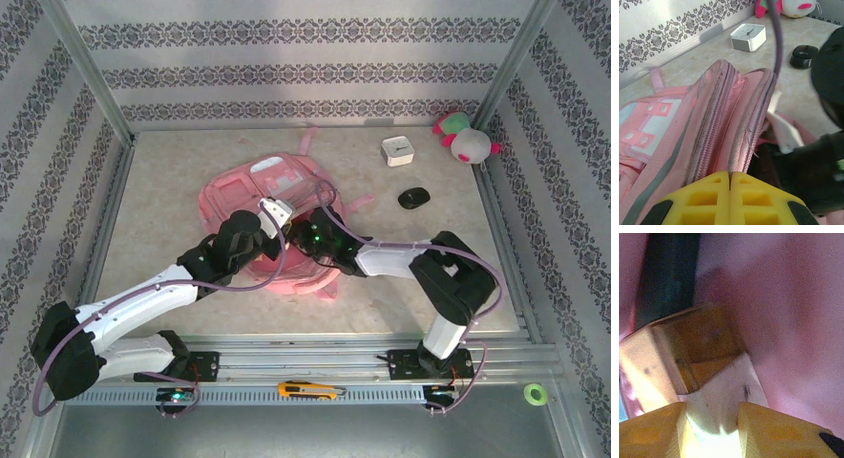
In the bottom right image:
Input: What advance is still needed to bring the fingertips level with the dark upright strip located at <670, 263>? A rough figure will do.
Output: 0.05 meters.
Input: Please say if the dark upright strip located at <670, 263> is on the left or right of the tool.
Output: Left.
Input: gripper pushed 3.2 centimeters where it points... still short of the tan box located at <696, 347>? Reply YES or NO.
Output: NO.
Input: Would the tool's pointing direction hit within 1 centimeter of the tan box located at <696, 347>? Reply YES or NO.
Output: NO.
